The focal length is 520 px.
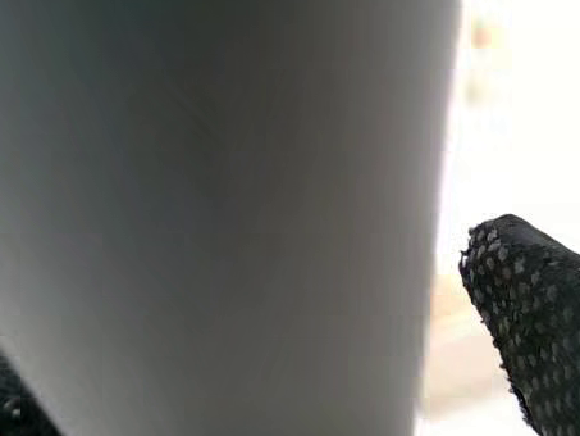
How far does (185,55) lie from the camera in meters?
0.059

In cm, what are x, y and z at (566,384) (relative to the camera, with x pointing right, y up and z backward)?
(3.7, -2.2, -7.1)

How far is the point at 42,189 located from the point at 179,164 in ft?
0.055

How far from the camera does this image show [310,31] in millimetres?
65

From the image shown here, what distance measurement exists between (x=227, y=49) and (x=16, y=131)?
0.027 m

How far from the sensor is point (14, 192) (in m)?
0.062

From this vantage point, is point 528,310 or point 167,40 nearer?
point 167,40

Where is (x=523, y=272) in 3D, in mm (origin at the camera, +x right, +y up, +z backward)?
(37, -9, -83)

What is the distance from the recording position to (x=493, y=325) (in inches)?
3.48

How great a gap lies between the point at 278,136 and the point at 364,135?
14 mm

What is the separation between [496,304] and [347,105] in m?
0.043

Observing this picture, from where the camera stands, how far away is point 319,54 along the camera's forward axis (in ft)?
0.218

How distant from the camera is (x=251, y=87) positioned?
6.3cm

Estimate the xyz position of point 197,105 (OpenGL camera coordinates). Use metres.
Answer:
(-0.011, 0.013, -0.061)

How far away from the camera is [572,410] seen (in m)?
0.069

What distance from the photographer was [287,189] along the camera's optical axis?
69 mm

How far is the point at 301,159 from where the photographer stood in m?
0.069

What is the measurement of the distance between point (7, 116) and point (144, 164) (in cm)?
1.7
